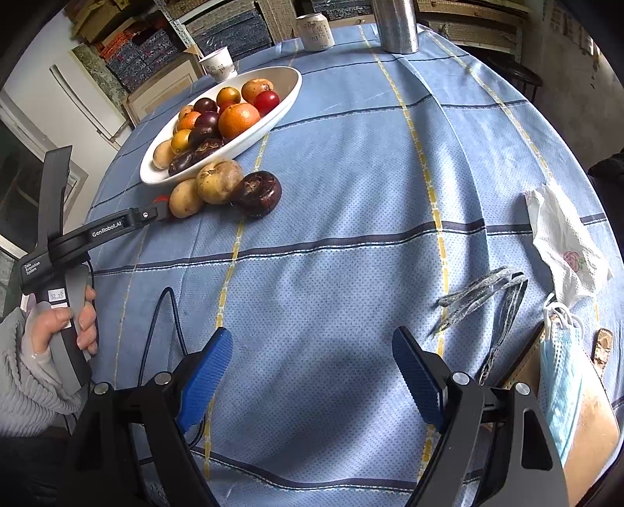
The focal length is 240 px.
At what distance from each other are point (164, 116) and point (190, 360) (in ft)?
2.171

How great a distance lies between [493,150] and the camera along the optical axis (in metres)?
0.156

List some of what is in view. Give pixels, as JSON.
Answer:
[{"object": "cable", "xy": [169, 289]}, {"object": "white bag", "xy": [566, 242]}, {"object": "face mask", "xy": [562, 371]}]

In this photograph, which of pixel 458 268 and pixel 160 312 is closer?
pixel 458 268

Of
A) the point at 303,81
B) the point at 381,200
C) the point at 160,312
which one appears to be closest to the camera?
the point at 381,200

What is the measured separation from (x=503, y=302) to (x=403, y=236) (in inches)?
3.17

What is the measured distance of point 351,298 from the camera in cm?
14.7

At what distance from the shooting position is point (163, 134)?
29.8 centimetres

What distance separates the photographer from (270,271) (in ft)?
0.565

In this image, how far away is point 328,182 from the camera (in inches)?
7.45

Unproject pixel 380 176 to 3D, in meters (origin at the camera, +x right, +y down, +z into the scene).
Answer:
(0.053, -0.071, 0.177)

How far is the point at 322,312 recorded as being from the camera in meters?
0.149

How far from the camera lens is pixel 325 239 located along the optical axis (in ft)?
0.553

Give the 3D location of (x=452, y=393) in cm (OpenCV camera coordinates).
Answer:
(4.8, 4.4, 6.4)

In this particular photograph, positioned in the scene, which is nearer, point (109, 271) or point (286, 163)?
point (286, 163)

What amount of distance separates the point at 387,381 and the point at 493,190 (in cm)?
16.3

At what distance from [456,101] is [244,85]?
10.55 inches

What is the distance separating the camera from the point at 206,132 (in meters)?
0.219
